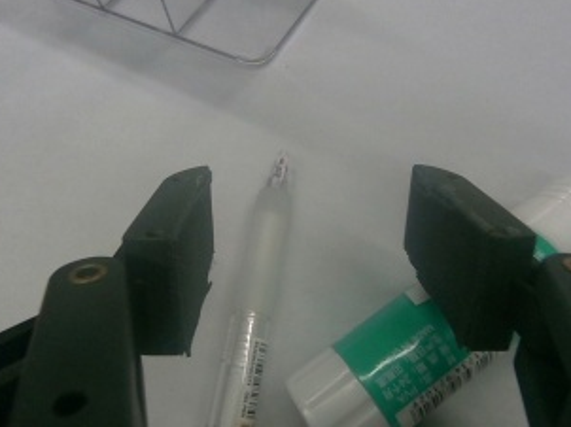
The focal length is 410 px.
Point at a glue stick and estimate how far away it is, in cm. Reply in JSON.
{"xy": [397, 365], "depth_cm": 9.0}
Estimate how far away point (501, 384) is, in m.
0.109
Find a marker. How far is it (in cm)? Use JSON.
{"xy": [235, 403], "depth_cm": 10.4}
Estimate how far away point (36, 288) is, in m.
0.131
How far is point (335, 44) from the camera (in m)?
0.168
